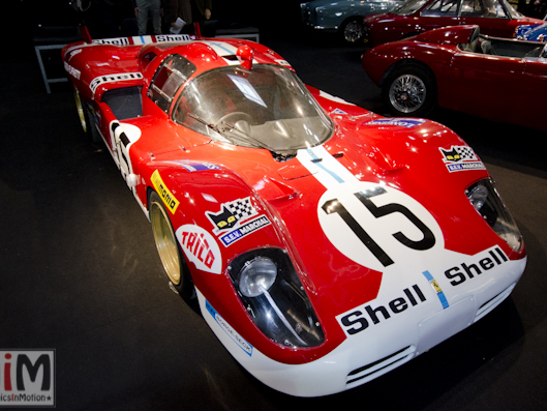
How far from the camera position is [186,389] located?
5.47 feet

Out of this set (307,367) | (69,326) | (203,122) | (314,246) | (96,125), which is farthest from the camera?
(96,125)

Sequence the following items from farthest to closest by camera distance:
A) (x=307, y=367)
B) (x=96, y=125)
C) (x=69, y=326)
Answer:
1. (x=96, y=125)
2. (x=69, y=326)
3. (x=307, y=367)

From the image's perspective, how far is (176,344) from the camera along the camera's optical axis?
1.86m

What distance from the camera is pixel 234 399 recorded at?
5.37 ft

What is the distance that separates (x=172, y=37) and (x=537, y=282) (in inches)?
156

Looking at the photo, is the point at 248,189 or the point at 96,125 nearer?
the point at 248,189

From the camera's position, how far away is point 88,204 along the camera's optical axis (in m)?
2.90

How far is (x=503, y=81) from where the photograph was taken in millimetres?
3614

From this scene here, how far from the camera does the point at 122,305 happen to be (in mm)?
2063

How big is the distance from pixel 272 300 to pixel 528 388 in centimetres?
123

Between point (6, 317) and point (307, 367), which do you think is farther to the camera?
point (6, 317)

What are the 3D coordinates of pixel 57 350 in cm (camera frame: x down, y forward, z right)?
(71, 182, -105)

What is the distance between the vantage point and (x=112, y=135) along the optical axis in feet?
8.53

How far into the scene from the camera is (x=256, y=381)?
1708 mm

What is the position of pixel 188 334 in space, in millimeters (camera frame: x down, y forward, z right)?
(656, 1910, -431)

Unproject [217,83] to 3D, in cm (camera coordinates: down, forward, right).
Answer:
(-78, 242, -36)

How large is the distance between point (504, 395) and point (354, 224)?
975 millimetres

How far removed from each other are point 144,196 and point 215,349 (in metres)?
0.95

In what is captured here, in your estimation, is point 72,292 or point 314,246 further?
point 72,292

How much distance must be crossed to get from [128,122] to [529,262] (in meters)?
2.73

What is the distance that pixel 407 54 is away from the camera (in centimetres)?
418

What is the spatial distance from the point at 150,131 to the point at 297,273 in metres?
1.43
